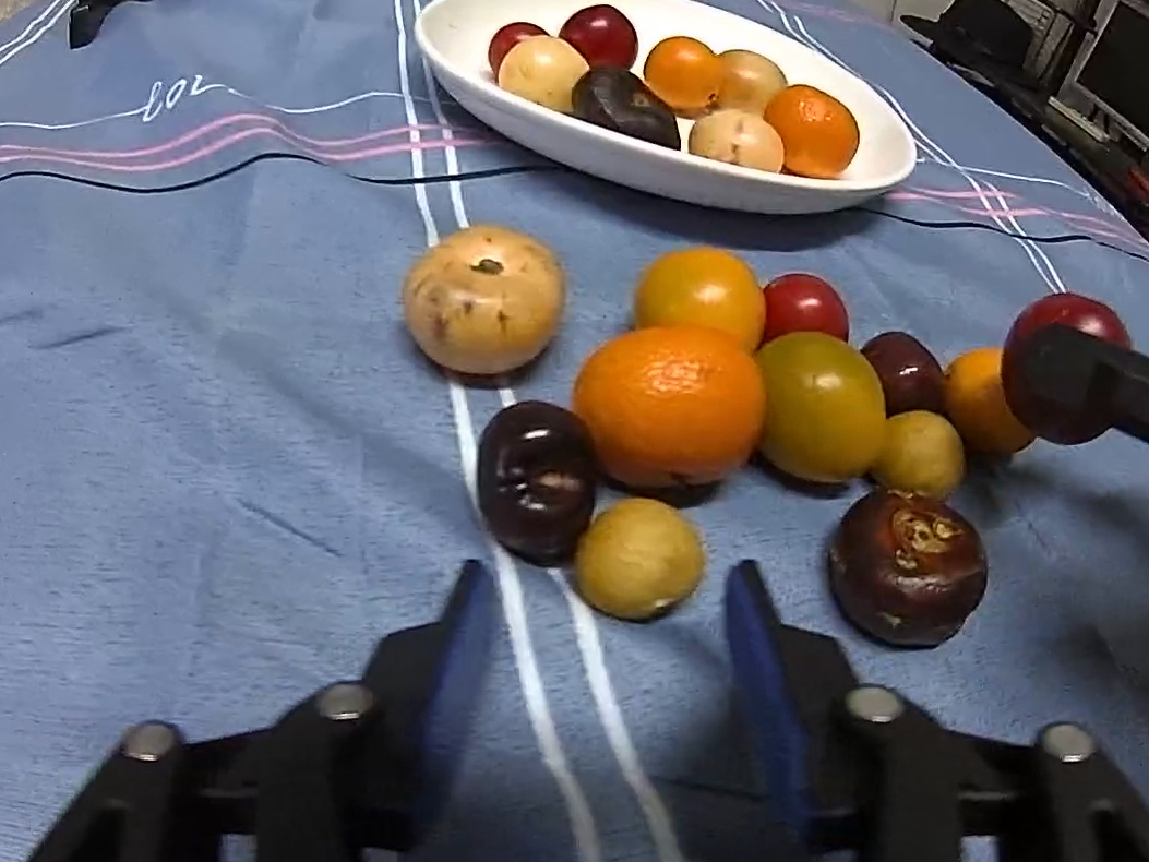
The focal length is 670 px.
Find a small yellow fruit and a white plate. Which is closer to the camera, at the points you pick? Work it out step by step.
Small yellow fruit: at (639, 557), depth ~ 13.0 cm
White plate: at (464, 20), depth ~ 30.8 cm
Comparison: 13.0 < 30.8
Closer: small yellow fruit
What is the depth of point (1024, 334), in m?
0.145
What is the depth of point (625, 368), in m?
0.144
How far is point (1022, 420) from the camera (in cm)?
15.1
